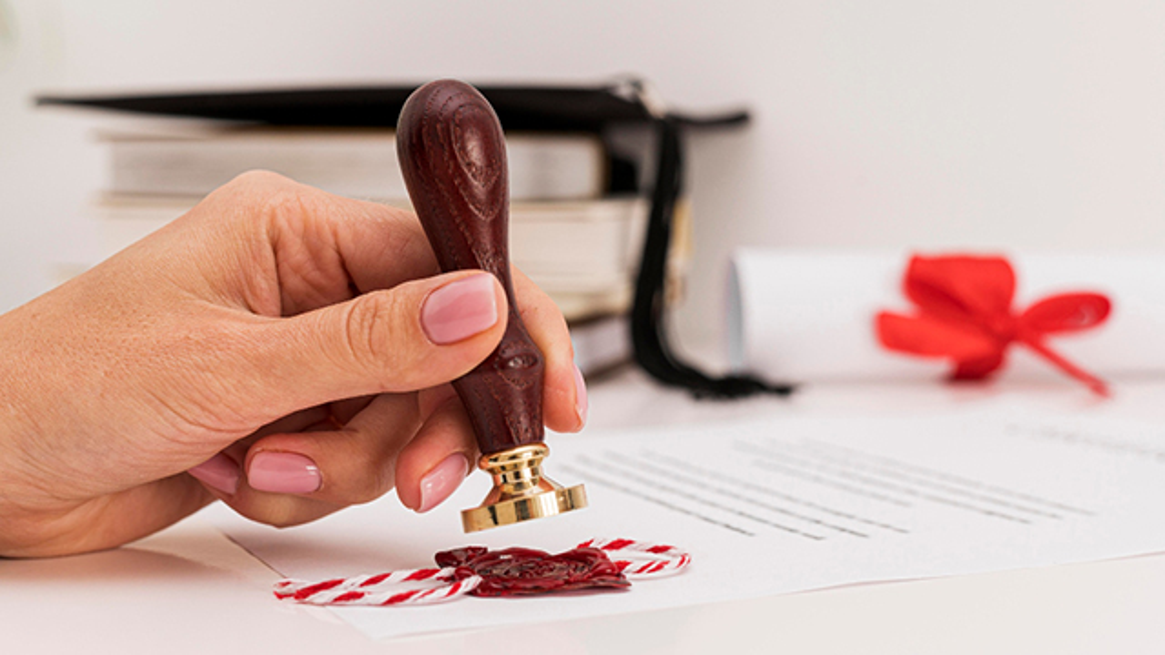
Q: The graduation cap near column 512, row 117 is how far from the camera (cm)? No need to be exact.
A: about 64 cm
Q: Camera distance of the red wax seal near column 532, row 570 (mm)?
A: about 366 mm
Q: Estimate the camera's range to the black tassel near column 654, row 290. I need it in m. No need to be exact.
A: about 0.64 m
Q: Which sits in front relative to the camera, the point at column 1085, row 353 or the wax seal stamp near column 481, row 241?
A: the wax seal stamp near column 481, row 241
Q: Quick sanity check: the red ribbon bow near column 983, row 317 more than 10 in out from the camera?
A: yes
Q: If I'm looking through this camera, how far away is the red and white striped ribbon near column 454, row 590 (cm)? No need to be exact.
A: about 36 cm
